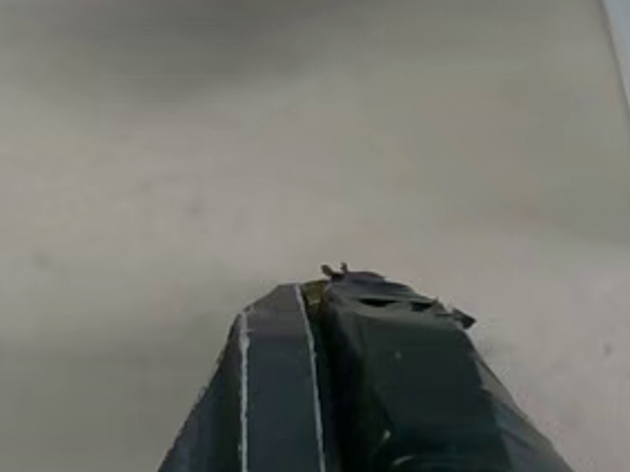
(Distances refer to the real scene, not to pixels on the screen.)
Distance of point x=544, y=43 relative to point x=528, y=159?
2.1 cm
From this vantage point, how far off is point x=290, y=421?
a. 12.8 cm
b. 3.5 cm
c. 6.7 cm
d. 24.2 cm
c.
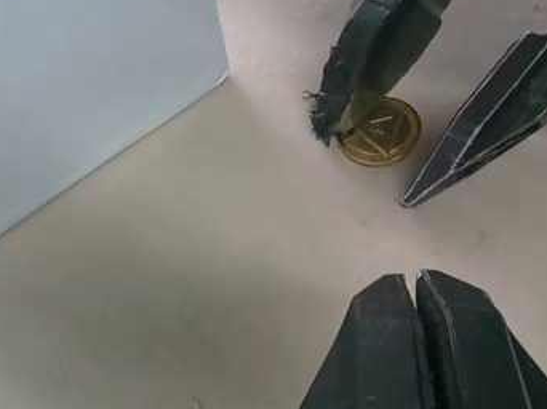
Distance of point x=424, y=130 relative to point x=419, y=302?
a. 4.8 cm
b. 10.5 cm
b.
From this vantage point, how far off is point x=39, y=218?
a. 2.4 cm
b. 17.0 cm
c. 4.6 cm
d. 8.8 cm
b.
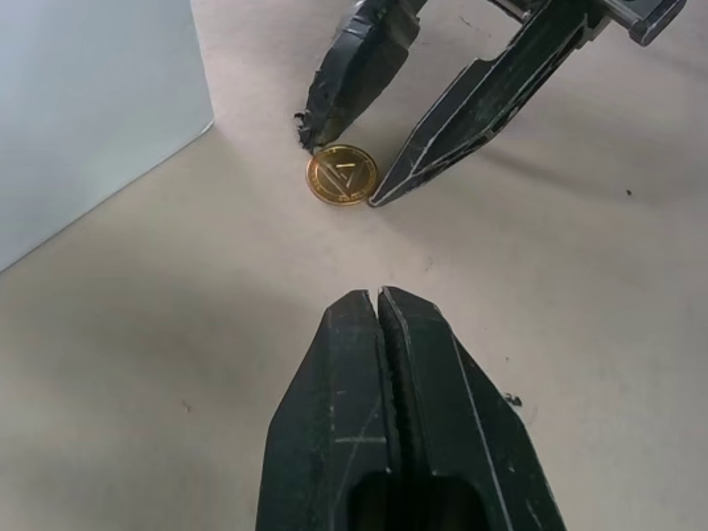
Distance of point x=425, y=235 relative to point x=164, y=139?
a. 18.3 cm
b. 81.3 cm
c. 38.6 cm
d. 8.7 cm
d.
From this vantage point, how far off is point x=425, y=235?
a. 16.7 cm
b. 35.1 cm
a.
